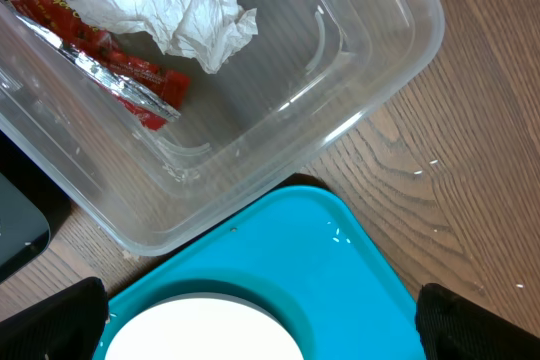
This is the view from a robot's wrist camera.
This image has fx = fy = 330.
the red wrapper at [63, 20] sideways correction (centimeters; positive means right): -12.3
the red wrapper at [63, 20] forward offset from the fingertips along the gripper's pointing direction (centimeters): 15.2
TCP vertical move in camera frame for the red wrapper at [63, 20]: up
